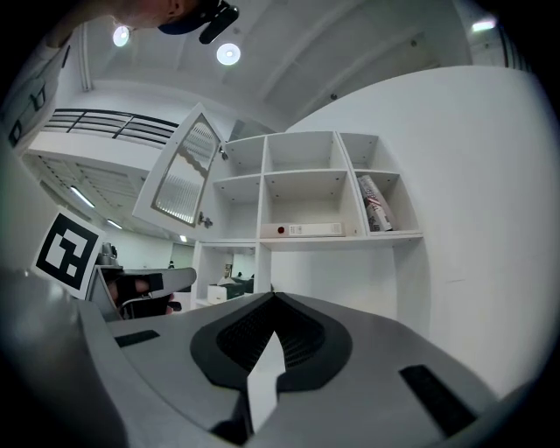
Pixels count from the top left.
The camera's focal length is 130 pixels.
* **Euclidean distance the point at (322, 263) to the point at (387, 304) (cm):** 46
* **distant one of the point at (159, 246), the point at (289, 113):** point at (159, 246)
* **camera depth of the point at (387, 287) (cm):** 58
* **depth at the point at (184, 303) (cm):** 77
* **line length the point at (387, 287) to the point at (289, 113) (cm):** 522
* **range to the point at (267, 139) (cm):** 70
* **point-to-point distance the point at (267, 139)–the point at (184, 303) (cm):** 124
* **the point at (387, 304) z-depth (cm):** 55
